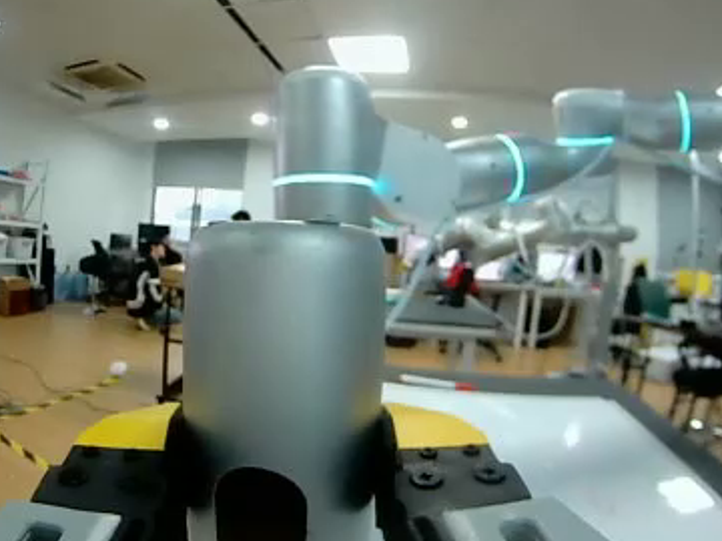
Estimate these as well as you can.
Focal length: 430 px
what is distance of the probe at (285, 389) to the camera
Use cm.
8.3 centimetres

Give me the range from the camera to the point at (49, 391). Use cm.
193.4 centimetres

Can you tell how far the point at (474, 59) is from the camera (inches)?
124.1 inches

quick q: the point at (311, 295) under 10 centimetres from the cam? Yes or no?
yes

